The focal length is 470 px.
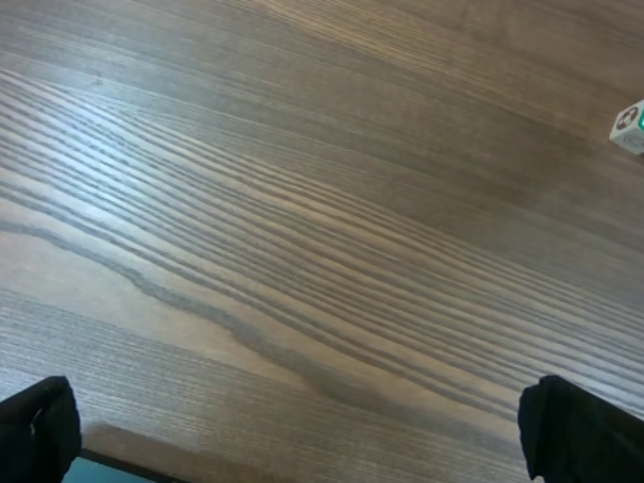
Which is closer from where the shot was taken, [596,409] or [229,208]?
[596,409]

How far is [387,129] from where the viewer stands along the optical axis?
14.97 inches

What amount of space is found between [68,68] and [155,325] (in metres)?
0.21

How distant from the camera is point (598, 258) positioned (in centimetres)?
38.8

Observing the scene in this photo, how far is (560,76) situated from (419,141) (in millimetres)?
144

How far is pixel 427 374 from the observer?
355 millimetres

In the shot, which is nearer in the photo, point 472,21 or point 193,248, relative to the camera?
point 193,248

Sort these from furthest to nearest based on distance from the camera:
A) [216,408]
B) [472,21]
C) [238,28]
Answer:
[472,21] → [238,28] → [216,408]

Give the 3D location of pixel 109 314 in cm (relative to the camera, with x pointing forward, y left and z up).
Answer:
(33.1, 15.1, -5.2)

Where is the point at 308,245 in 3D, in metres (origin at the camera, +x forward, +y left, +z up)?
(0.357, 0.011, -0.003)

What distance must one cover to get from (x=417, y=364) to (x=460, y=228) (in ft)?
0.37

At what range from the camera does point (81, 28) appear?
14.09 inches

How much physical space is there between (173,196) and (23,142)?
117 millimetres

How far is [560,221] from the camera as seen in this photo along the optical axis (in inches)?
15.29

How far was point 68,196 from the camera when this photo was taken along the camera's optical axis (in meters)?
0.34

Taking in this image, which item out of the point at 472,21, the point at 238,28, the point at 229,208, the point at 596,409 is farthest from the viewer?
the point at 472,21

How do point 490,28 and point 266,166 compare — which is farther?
point 490,28

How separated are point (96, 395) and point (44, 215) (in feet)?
0.44

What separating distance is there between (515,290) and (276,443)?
0.22 metres

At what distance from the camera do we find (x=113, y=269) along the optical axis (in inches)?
13.20

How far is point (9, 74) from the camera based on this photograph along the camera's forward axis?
345 millimetres

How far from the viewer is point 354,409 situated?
0.34 meters

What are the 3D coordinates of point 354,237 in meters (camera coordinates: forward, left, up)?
(0.363, -0.025, 0.003)
